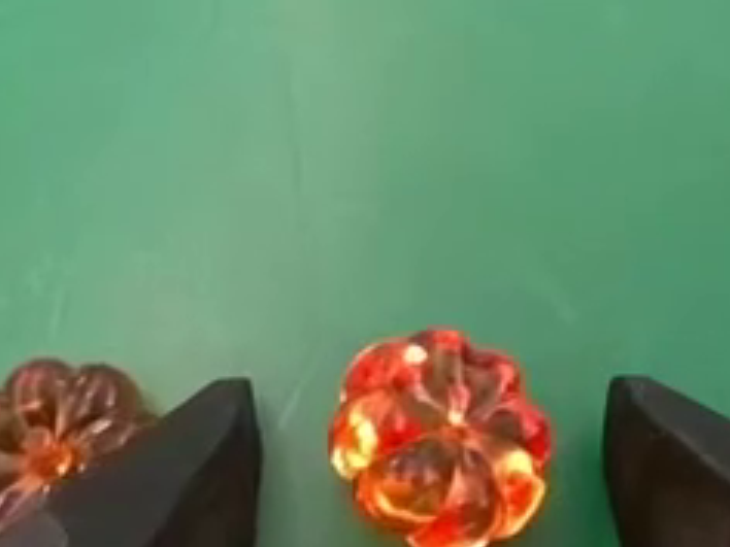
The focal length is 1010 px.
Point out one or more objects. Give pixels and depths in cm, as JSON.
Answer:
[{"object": "orange pumpkin", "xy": [437, 446], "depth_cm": 10.0}]

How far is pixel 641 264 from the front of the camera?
4.46 inches

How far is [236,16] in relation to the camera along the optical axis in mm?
124

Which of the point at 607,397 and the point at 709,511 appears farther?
the point at 607,397

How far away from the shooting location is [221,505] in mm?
87

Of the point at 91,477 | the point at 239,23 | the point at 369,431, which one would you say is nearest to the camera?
the point at 91,477

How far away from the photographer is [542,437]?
10.3 centimetres

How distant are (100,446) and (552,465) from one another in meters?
0.05

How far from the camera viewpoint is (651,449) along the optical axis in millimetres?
93

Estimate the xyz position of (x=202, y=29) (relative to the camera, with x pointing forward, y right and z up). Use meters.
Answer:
(0.122, -0.020, 0.030)

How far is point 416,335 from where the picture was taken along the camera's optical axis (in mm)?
110

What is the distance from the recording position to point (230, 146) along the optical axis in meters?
0.12

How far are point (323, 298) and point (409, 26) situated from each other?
0.126 feet

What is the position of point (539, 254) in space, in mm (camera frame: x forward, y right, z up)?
(113, 19, 2)

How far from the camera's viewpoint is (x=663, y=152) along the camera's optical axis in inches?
4.71

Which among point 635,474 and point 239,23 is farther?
point 239,23

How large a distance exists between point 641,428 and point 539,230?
28mm

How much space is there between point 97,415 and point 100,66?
0.04m
